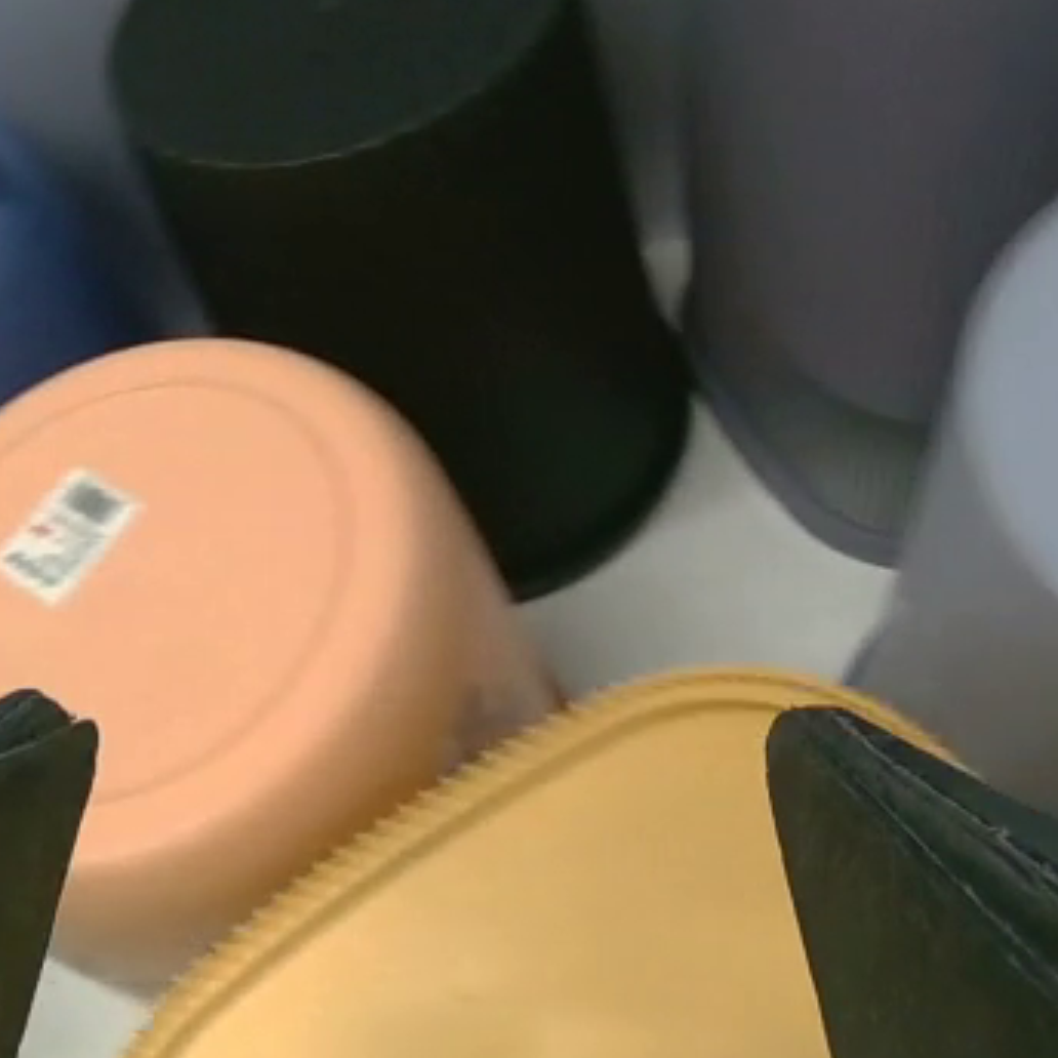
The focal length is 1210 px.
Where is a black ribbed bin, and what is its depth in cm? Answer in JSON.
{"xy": [358, 81], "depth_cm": 42.6}
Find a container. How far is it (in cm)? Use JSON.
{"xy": [198, 539], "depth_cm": 37.1}
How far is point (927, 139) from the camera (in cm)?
38.9
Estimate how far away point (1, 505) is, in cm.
39.8
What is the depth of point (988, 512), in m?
0.290
